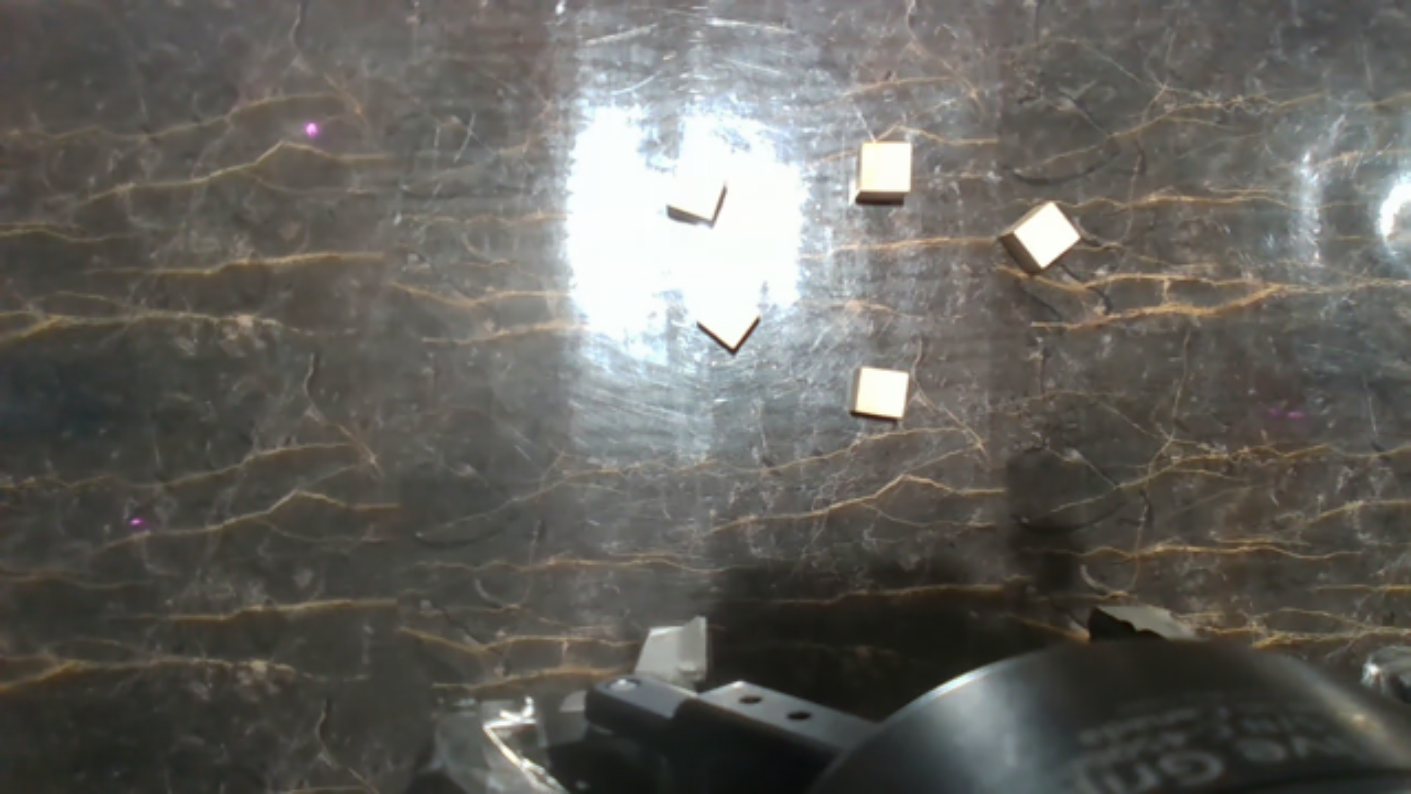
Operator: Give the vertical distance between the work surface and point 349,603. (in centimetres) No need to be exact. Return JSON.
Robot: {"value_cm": 0}
